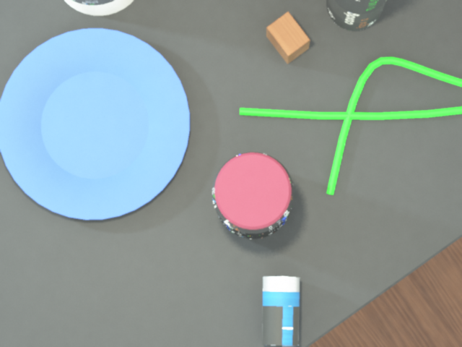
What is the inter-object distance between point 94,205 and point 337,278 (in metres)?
0.23

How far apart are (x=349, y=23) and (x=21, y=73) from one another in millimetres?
305

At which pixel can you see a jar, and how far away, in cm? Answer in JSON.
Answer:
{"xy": [253, 194], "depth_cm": 105.7}

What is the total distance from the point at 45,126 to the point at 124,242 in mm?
131

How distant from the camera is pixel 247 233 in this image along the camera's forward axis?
1074mm

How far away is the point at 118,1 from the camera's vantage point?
3.775 feet

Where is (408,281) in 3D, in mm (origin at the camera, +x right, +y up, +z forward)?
(266, -162, 1890)

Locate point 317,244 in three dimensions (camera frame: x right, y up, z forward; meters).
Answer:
(0.080, -0.065, 1.155)

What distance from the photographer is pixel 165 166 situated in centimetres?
115.3

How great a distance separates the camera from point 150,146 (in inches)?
45.74

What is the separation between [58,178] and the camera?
115.9cm

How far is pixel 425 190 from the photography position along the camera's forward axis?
1.16 m

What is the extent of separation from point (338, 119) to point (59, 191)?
0.873 ft

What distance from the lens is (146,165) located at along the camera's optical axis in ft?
3.80

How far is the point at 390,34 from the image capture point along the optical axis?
1.17 m

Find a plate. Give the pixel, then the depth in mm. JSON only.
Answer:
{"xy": [93, 123], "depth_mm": 1168}
